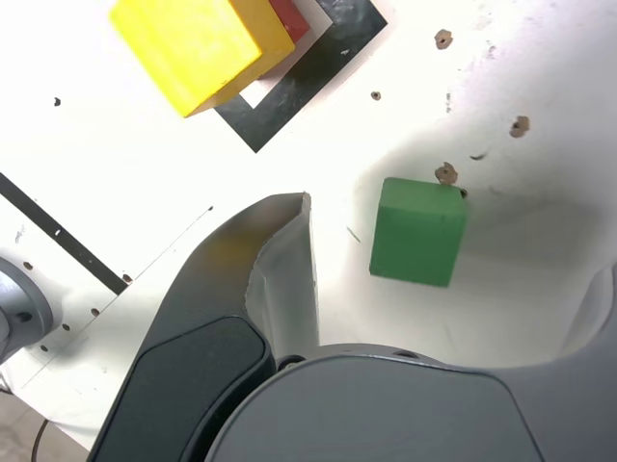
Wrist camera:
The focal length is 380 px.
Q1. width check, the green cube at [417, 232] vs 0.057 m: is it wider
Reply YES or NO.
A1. NO

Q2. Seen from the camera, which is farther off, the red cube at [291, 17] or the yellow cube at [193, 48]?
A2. the red cube

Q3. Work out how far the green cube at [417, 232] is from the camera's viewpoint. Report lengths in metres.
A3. ~0.177 m

